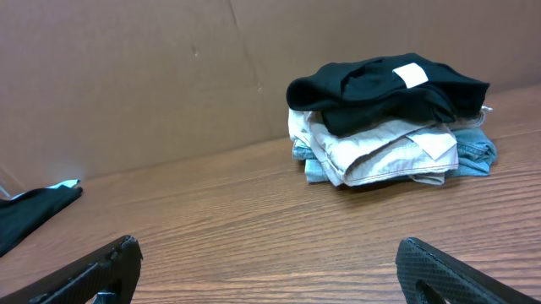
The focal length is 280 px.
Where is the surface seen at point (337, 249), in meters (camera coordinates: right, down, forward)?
(0.081, 0.114, 0.317)

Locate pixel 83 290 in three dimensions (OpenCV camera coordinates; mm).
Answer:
(-46, 34, 67)

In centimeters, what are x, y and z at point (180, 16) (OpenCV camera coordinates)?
(-16.9, -25.9, 52.4)

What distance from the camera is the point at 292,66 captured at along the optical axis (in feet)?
1.84

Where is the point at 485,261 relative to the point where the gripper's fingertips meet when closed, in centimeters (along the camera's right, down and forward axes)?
(20.5, 6.9, 16.1)

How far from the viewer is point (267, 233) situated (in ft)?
1.23

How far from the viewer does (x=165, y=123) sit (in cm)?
65.1

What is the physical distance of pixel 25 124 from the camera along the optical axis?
27.09 inches

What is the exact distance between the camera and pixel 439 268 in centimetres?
7.2

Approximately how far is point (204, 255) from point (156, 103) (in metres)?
0.39

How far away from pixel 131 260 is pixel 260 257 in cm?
27.0

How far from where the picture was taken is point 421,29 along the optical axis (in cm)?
50.7

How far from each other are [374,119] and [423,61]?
0.10 metres

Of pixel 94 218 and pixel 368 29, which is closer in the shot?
pixel 368 29

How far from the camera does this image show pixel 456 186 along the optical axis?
0.35m

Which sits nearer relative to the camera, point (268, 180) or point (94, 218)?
point (268, 180)

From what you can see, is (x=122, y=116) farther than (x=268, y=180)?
Yes

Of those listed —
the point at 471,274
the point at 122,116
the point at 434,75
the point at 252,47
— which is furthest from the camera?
the point at 122,116

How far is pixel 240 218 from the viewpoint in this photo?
1.383 ft

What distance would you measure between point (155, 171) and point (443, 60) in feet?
2.24

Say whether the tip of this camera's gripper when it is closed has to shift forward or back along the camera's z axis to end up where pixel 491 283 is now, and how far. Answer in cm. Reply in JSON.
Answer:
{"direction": "back", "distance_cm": 3.4}

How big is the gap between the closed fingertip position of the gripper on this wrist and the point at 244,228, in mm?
315

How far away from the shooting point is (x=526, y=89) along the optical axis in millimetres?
520

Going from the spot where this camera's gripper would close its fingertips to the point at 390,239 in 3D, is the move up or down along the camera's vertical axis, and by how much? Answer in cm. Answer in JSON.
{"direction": "down", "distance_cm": 6.5}

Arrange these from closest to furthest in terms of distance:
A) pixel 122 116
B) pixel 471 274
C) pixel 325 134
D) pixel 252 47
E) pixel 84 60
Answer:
pixel 471 274 → pixel 325 134 → pixel 252 47 → pixel 84 60 → pixel 122 116

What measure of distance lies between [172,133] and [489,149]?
60.7 cm

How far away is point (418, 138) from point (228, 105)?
395mm
